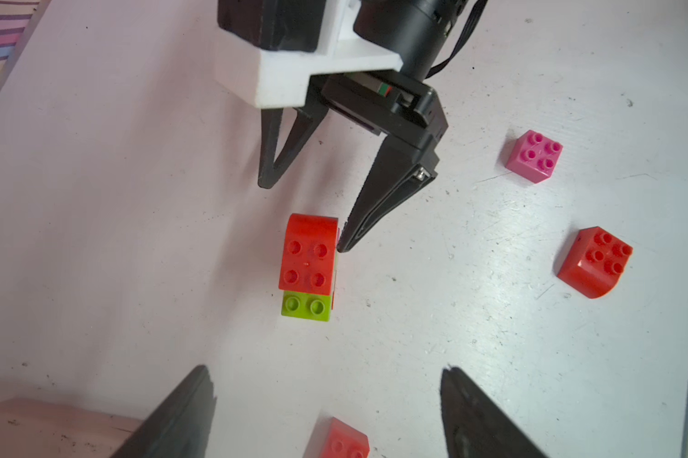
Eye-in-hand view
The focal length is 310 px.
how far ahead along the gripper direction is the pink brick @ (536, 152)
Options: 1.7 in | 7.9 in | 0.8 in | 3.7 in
7.9 in
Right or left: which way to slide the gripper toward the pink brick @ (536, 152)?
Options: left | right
right
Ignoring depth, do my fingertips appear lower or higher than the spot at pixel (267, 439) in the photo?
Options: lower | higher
higher
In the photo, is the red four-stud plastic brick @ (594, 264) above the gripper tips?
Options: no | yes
yes
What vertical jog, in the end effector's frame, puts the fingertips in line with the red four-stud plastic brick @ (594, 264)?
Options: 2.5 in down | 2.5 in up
2.5 in down
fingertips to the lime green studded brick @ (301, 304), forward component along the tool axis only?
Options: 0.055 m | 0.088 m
0.088 m
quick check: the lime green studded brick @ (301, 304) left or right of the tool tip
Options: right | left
left
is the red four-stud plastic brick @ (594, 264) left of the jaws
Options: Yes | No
No
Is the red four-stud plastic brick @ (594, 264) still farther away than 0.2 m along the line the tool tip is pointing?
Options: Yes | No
No
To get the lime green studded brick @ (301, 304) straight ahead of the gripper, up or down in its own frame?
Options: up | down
down
